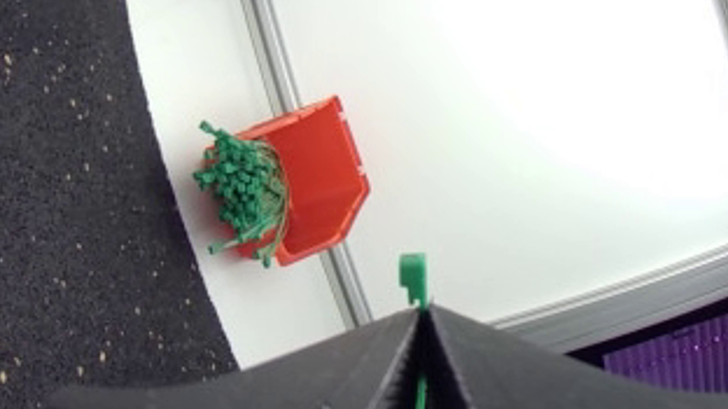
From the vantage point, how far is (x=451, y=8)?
0.766 metres

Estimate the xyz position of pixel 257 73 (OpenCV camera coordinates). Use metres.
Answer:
(-0.168, -0.201, 0.795)

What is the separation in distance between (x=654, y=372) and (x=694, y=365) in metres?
0.236

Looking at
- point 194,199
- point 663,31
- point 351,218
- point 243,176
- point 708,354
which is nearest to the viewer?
point 243,176

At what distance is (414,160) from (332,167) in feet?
0.526

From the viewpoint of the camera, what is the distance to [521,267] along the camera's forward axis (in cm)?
81.9

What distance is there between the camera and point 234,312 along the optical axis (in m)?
0.547

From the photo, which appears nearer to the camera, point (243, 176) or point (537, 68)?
point (243, 176)

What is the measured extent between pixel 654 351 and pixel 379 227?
2.239 metres

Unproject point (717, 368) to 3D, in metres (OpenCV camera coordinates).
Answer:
(1.890, 0.930, 2.318)

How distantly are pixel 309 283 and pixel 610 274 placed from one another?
0.480 metres

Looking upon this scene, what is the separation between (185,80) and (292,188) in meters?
0.220

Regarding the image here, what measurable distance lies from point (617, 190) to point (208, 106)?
2.009ft

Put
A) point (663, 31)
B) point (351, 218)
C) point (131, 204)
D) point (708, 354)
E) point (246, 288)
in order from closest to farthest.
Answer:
point (131, 204), point (246, 288), point (351, 218), point (663, 31), point (708, 354)

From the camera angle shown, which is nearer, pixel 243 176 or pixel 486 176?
pixel 243 176

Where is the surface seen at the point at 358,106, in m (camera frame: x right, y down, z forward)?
(-0.010, -0.154, 0.825)

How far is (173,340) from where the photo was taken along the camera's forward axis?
1.364 ft

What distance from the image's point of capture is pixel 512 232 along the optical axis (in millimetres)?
811

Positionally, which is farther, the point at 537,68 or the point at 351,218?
the point at 537,68

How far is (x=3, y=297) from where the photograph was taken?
0.262 metres

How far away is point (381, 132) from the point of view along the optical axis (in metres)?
0.824

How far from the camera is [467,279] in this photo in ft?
2.755

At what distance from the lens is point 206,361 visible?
1.473 feet
